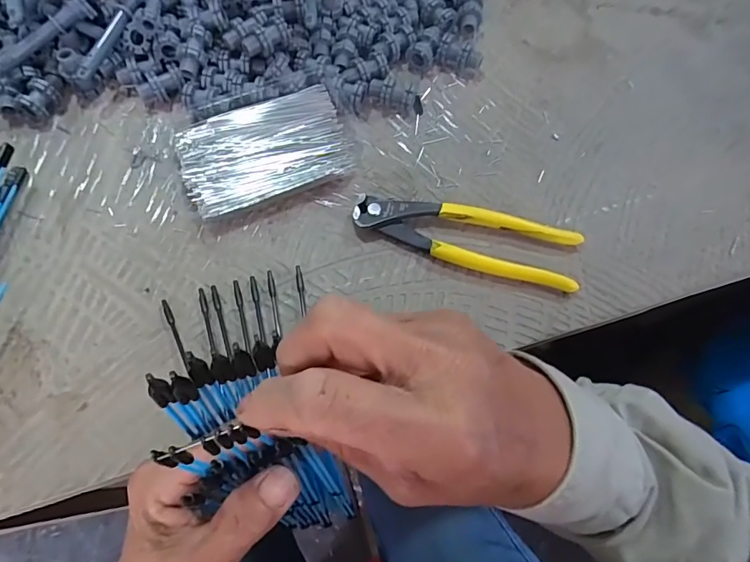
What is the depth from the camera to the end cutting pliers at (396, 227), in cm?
34.4
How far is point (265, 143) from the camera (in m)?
0.36
